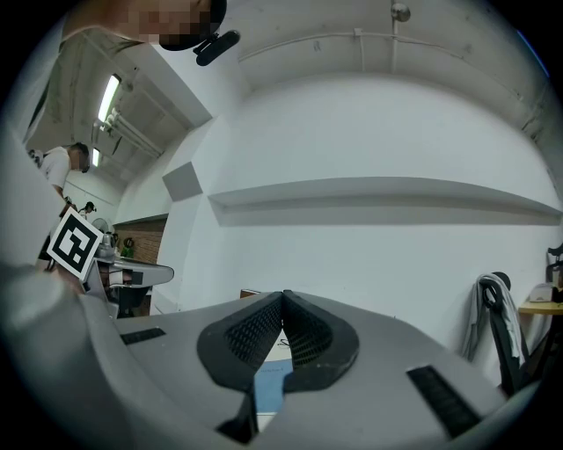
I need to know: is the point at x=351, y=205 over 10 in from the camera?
Yes
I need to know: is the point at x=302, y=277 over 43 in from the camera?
No
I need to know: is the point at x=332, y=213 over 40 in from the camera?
No
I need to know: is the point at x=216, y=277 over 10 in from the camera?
Yes
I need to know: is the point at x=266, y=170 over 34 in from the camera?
No
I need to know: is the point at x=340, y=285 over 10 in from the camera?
Yes
